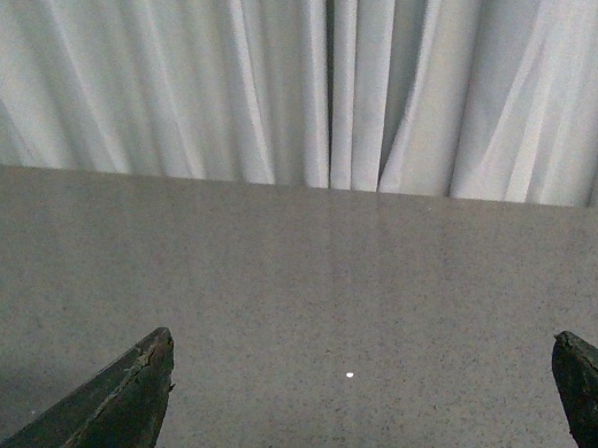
depth reading for the surface at (314, 99): 63 centimetres
farther item, the surface at (46, 61) vs the surface at (245, 357): the surface at (46, 61)
farther-by the surface at (216, 147) vs the surface at (427, 71): 19 centimetres
sensor-to-surface at (434, 178) distance: 66 centimetres
range the surface at (46, 61) to the surface at (314, 99): 45 centimetres
